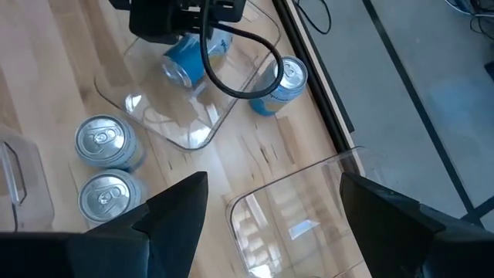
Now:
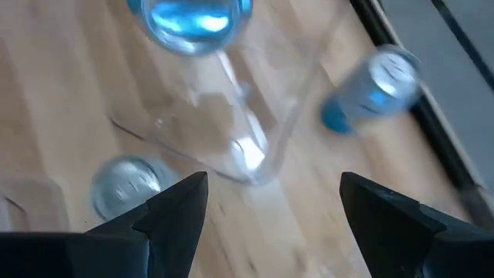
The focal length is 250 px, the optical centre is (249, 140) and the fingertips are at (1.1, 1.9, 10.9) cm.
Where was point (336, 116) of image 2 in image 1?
[259, 103]
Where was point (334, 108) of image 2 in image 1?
[256, 97]
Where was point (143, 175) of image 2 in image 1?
[114, 129]
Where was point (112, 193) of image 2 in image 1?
[91, 140]
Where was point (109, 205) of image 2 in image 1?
[90, 149]
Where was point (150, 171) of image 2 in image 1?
[119, 128]
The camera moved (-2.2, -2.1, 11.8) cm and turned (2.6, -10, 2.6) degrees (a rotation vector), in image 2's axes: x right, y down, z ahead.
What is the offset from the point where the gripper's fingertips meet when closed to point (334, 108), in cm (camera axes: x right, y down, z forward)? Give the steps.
Same point in image 1: (256, 97)
Lens distortion: small
Corrected for the turn = (256, 97) rotated by (-2.6, 10, -2.6) degrees = (298, 107)
Shift in x = 298 − 334 = -36 px
Pixels from centre = 298 − 249 = 49 px
Depth = (focal length × move right − pixels from centre × move ahead) / shift = (250 × (-2.2) − 49 × 11.8) / (-36) = (-550 − 578.2) / (-36) = -1128.2 / (-36) = 31.3 cm
Right of the camera = (x − centre x) × depth / focal length = (334 − 249) × 31.3 / 250 = 10.6 cm
Down from the camera = (y − centre y) × depth / focal length = (108 − 140) × 31.3 / 250 = -4.0 cm
From the fingertips = (right, down, depth) − fingertips = (10.6, -4.0, 31.3) − (1.1, 1.9, 10.9) = (9.5, -5.9, 20.4) cm
Would closing now pinch that exact spot? no
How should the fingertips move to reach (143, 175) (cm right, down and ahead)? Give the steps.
Same point in image 1: (114, 129)
Lens distortion: small
Corrected for the turn = (114, 129) rotated by (-2.6, 10, -2.6) degrees = (166, 146)
Shift in y = 146 − 175 = -29 px
Pixels from centre = 146 − 140 = 6 px
Depth = (focal length × move down − pixels from centre × move ahead) / shift = (250 × (-2.1) − 6 × 11.8) / (-29) = (-525 − 70.8) / (-29) = -595.8 / (-29) = 20.5 cm
Right of the camera = (x − centre x) × depth / focal length = (143 − 249) × 20.5 / 250 = -8.7 cm
Down from the camera = (y − centre y) × depth / focal length = (175 − 140) × 20.5 / 250 = 2.9 cm
From the fingertips = (right, down, depth) − fingertips = (-8.7, 2.9, 20.5) − (1.1, 1.9, 10.9) = (-9.8, 1.0, 9.6) cm
Would closing now pinch that exact spot? no
